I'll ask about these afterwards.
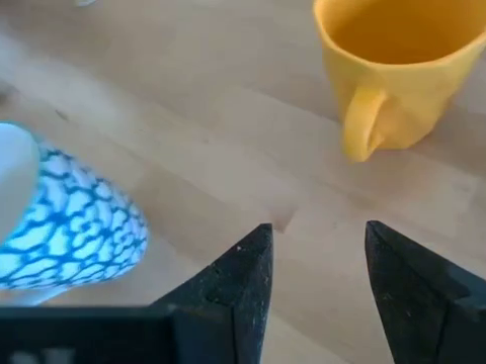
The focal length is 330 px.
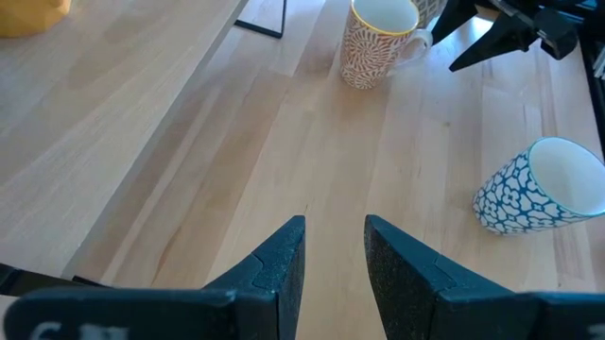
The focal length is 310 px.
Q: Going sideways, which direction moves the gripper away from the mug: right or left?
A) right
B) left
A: B
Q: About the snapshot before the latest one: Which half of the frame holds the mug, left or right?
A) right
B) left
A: B
